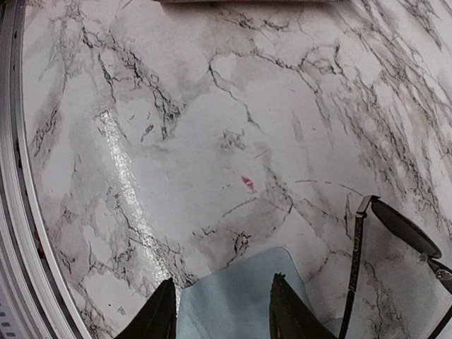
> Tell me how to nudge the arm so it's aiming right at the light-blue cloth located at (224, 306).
0.2 cm right / 4.9 cm down
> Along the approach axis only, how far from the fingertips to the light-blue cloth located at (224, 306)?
2.2 cm
